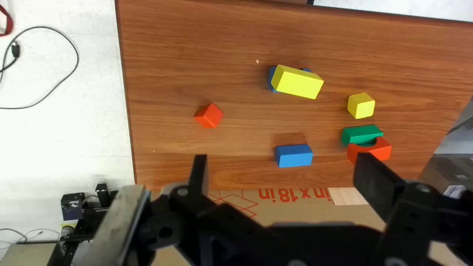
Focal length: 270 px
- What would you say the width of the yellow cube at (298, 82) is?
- The yellow cube at (298, 82): about 35mm.
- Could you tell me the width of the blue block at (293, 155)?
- 39mm, roughly.
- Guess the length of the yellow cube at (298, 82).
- It measures roughly 67mm.
